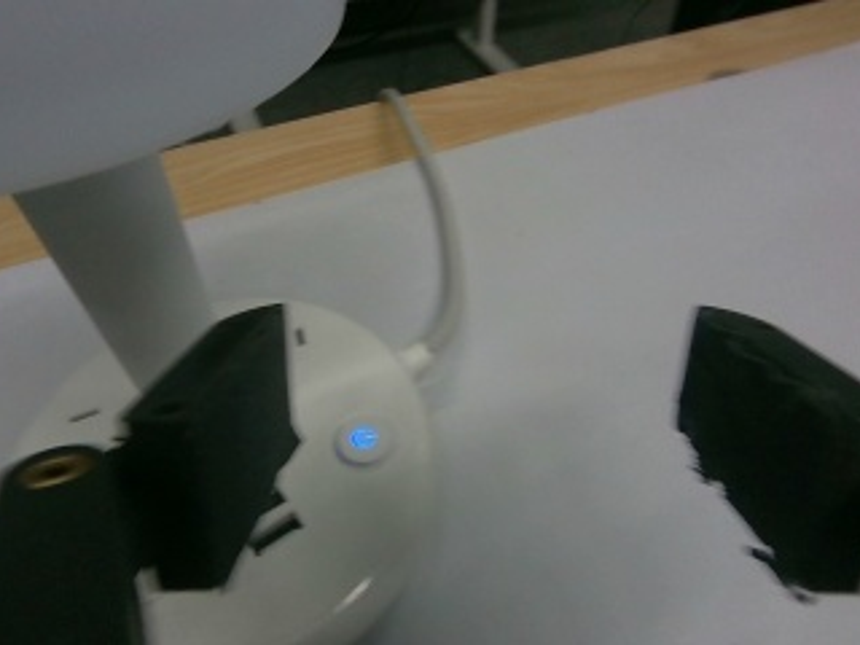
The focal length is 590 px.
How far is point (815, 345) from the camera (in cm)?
23.1
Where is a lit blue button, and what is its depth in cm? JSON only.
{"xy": [358, 439], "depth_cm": 16.5}
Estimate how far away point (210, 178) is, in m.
0.314
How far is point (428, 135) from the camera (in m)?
0.346
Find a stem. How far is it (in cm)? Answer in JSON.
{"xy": [122, 278], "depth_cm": 10.3}
